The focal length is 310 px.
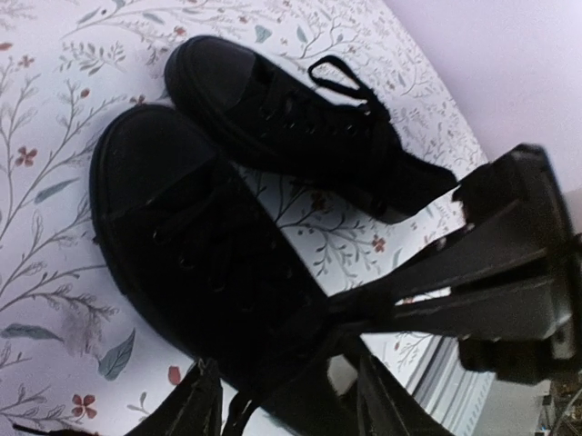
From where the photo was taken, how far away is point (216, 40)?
0.590 feet

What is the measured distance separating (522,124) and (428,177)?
19.95 inches

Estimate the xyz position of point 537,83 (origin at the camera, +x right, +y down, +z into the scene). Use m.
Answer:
(0.510, -0.268, 0.452)

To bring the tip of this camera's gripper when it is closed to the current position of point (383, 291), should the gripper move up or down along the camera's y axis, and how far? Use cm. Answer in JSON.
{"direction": "up", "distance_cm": 2.7}

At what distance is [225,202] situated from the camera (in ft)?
0.477

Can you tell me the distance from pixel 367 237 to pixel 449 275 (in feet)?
0.583

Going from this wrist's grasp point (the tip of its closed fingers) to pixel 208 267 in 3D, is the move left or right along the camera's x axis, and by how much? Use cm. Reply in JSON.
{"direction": "left", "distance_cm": 3.6}

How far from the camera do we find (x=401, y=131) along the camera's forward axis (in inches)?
14.40

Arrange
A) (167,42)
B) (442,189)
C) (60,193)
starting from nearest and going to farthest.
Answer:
1. (60,193)
2. (167,42)
3. (442,189)

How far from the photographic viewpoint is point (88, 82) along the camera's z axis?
0.165 m

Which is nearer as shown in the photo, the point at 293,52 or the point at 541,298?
the point at 541,298

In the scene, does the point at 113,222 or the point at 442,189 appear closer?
the point at 113,222

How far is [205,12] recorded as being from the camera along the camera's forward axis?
244mm

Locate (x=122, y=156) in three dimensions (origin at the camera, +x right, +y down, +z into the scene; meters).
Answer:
(-0.078, -0.027, 0.131)

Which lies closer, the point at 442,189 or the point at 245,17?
the point at 442,189

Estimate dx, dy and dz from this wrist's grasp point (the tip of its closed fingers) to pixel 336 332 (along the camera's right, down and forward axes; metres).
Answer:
(0.015, -0.013, 0.003)

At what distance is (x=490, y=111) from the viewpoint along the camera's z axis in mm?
553

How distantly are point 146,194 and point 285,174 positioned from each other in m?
0.118

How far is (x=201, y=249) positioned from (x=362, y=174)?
0.429 feet

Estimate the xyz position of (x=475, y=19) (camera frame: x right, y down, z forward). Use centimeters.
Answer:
(38.5, -40.1, 47.2)

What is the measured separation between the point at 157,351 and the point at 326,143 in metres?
0.167

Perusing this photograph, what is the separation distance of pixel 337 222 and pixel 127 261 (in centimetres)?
16.8

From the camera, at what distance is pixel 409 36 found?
547 mm

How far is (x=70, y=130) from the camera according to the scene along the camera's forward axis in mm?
152

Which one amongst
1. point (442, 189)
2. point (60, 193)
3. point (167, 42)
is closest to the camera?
point (60, 193)

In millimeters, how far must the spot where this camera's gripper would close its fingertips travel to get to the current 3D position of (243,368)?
53

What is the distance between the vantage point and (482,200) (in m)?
0.130
